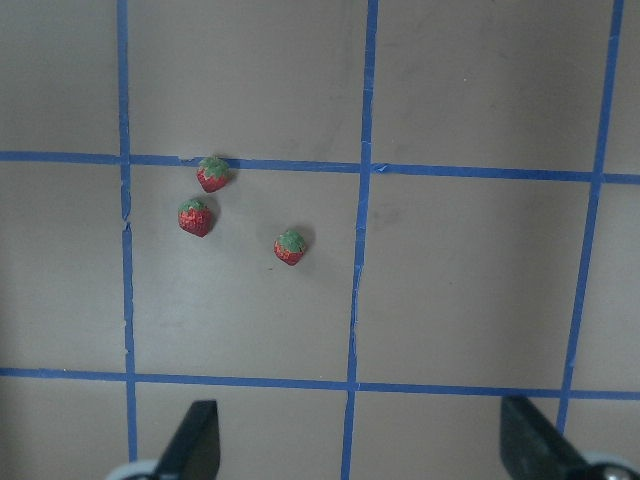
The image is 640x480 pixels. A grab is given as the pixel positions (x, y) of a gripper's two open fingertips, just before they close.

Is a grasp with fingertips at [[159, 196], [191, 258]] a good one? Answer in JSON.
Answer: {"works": false, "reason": "slips"}

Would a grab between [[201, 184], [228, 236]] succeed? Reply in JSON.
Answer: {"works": false, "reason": "slips"}

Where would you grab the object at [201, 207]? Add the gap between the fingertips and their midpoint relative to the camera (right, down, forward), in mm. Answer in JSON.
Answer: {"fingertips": [[184, 191], [209, 244]], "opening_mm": 59, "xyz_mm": [-127, -24, 475]}

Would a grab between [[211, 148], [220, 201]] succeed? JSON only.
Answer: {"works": true}

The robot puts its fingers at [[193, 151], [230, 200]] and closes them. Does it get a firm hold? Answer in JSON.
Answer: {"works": true}

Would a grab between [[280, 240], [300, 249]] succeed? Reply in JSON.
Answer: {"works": false, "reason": "too_narrow"}

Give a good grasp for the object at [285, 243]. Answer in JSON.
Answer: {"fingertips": [[267, 236], [313, 253]]}

